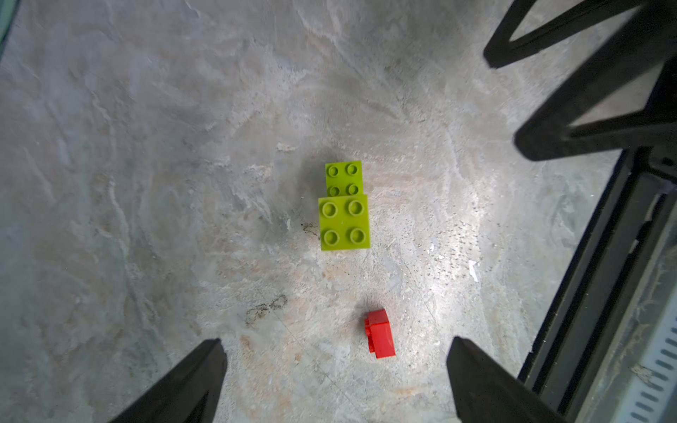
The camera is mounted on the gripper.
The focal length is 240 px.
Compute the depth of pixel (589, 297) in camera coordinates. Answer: Approx. 24.1cm
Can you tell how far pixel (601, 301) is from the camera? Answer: Approx. 24.1cm
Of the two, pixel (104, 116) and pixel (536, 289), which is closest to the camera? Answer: Pixel (536, 289)
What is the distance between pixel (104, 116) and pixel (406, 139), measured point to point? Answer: Approx. 35.7cm
